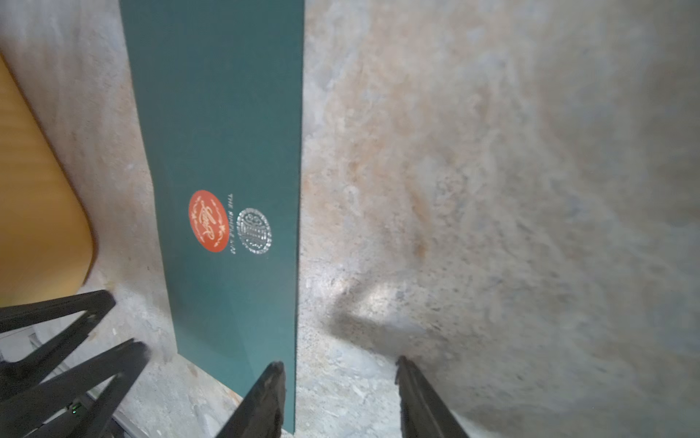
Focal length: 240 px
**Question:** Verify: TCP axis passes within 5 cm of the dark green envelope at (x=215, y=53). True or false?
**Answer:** False

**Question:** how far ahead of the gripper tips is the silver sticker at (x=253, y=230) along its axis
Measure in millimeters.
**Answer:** Around 44 mm

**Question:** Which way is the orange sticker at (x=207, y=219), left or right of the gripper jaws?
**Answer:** Left

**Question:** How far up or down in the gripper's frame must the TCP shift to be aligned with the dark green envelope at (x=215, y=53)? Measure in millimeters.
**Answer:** 104 mm up

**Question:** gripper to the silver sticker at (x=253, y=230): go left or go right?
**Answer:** Left

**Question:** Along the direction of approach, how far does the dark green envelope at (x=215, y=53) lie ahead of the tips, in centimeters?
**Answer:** Around 6.3 cm

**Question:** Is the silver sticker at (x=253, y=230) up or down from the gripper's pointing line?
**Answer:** Up

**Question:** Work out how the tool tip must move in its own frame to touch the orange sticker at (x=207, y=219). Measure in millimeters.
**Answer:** 74 mm left, 32 mm up and 61 mm forward

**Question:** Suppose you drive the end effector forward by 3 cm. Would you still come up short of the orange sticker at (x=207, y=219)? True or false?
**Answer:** True

